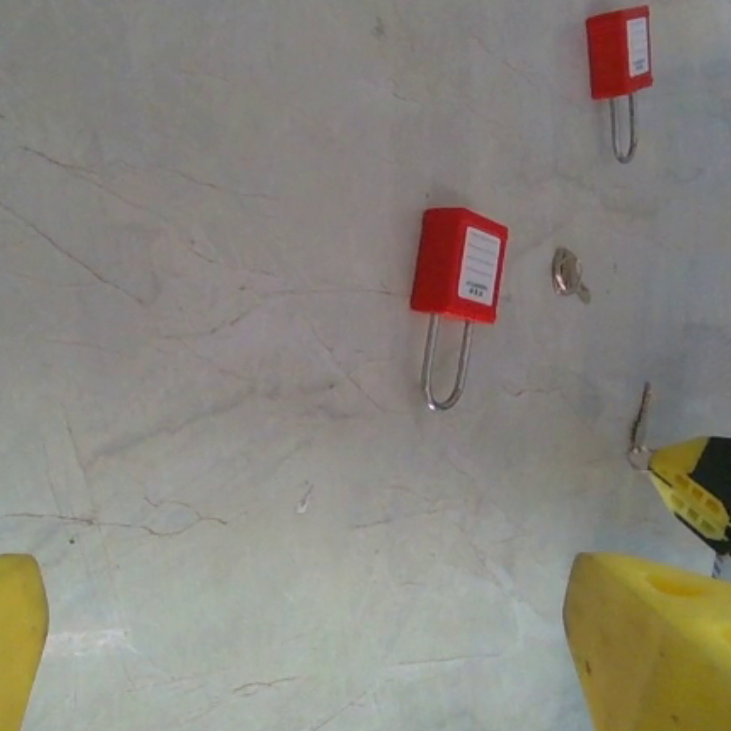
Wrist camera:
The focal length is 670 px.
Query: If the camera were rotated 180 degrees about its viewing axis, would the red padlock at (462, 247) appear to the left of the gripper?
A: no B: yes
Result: B
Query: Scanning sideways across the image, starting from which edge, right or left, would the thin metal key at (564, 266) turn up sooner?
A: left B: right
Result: B
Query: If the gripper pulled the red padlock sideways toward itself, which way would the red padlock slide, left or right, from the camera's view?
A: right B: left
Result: B
